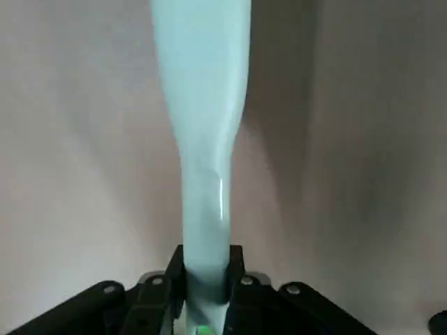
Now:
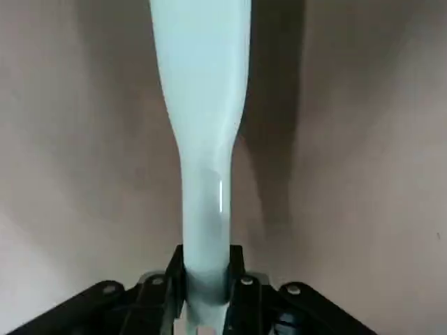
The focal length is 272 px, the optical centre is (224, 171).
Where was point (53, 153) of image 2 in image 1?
hidden
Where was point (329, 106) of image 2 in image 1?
out of view
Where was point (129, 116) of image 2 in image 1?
[328, 24]
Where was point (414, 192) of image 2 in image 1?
out of view
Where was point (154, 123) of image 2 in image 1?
[352, 30]
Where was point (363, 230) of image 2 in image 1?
out of view
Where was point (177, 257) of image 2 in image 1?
on the gripper
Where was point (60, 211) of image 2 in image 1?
hidden
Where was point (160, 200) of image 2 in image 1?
[328, 125]
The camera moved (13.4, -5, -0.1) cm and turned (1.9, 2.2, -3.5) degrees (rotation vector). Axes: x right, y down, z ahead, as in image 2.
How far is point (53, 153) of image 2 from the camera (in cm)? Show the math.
Match in image 1: hidden, so can't triangulate
Estimated depth ≈ 20.7 cm
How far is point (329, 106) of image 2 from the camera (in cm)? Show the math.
Match in image 1: out of view, so can't triangulate
Estimated depth ≈ 17.7 cm
